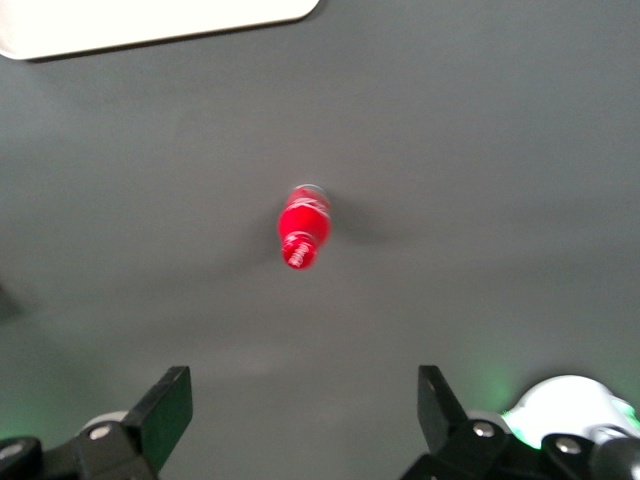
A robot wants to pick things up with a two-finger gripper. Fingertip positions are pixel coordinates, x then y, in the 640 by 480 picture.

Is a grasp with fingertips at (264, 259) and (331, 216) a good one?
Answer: Yes

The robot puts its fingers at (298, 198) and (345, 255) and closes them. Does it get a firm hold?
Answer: No

